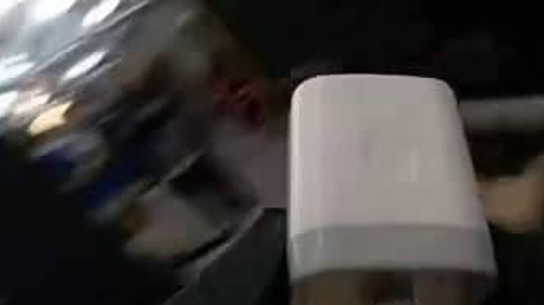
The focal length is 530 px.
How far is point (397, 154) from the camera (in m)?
0.091
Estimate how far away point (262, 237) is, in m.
0.089
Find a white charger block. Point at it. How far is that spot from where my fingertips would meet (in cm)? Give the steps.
Where the fingertips would meet: pixel (369, 232), depth ~ 11.0 cm
White charger block: pixel (387, 218), depth ~ 8.3 cm
Forward = object depth - fingertip depth = 8.3 - 11.0 = -2.7 cm
Right of the fingertips ~ 0.0 cm
Down from the fingertips ~ -0.7 cm
Straight-line distance = sqrt(forward**2 + right**2 + down**2) = sqrt((-2.7)**2 + 0.0**2 + (-0.7)**2) = 2.8 cm
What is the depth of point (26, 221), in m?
2.742
